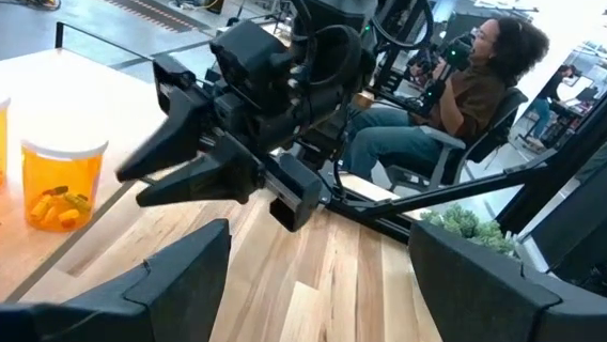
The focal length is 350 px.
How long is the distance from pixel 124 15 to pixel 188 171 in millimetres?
4408

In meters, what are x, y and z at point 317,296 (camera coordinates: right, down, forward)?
(0.019, 0.168, 0.458)

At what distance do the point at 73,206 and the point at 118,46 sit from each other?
340.9 centimetres

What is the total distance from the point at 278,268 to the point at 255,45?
1.048 ft

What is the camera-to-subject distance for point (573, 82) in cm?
453.0

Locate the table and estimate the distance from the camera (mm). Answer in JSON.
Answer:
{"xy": [309, 276], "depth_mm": 484}

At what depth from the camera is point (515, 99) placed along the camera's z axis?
171.2 cm

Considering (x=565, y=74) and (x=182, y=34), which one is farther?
(x=565, y=74)

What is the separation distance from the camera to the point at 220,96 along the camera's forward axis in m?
0.265

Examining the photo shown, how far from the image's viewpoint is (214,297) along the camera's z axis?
0.290 ft

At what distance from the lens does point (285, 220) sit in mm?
284

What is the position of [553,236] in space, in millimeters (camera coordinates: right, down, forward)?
(2098, 555, 2924)

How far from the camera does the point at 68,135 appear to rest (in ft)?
0.656

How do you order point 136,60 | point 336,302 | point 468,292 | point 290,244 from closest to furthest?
1. point 468,292
2. point 336,302
3. point 290,244
4. point 136,60

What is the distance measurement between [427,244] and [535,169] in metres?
0.568

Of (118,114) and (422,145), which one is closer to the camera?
(118,114)

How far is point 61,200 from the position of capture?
0.203 meters

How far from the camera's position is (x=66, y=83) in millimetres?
367
